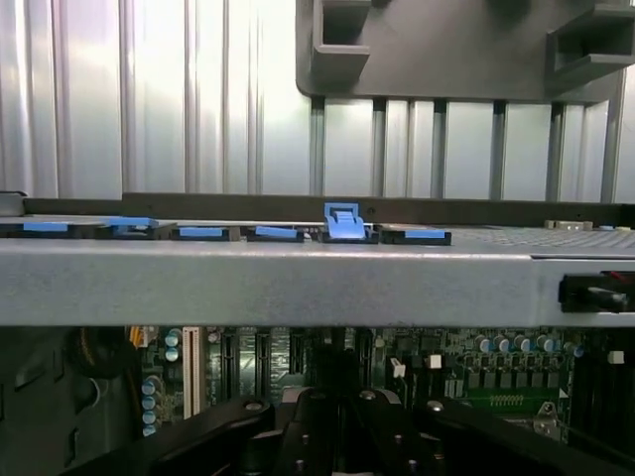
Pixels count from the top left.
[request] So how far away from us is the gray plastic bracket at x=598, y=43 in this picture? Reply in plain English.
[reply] 230 mm or so.
